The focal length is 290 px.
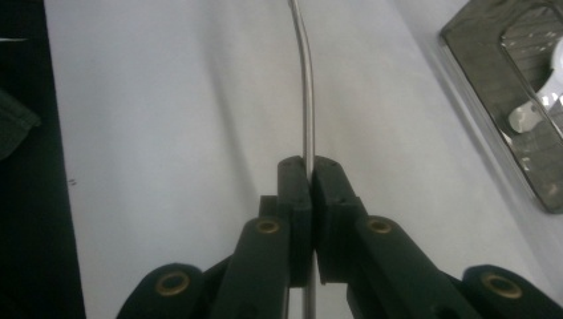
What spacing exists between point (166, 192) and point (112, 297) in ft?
0.15

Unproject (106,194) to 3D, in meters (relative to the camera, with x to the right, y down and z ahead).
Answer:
(-0.076, 0.015, 0.125)

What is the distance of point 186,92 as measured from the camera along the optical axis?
0.15m

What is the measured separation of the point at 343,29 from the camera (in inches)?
7.70

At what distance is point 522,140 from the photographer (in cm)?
18.3

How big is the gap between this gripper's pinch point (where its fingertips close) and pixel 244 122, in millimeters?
56

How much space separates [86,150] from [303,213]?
0.360ft

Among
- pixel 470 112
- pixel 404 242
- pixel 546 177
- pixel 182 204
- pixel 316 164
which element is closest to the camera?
pixel 404 242

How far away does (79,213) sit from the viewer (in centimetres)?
12.0

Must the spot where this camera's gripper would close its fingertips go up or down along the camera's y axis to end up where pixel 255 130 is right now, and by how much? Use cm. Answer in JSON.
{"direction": "up", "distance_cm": 2.2}

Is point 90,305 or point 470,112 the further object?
point 470,112

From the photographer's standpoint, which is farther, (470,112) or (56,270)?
(470,112)

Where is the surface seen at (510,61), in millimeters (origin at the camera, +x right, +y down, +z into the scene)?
(142, -61, 178)

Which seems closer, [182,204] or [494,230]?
[182,204]

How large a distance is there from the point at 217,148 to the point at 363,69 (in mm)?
109

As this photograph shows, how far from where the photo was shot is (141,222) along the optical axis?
125 mm

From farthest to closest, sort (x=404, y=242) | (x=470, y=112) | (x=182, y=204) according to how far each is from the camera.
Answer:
(x=470, y=112) → (x=182, y=204) → (x=404, y=242)

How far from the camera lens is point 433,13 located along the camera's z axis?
0.23m

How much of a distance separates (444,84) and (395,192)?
0.10 meters

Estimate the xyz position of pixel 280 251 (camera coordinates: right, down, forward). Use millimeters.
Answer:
(0, 19, 61)

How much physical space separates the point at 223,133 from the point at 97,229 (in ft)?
0.23

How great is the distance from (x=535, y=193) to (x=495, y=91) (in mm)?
71

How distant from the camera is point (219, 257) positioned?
128 millimetres

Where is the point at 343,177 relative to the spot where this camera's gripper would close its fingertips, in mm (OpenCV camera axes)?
(10, -1, -25)

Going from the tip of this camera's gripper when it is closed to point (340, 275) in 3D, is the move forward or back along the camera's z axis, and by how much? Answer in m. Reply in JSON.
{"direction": "back", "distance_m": 0.035}

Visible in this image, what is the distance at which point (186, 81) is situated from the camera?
0.15 m

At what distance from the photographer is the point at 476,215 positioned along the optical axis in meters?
0.17
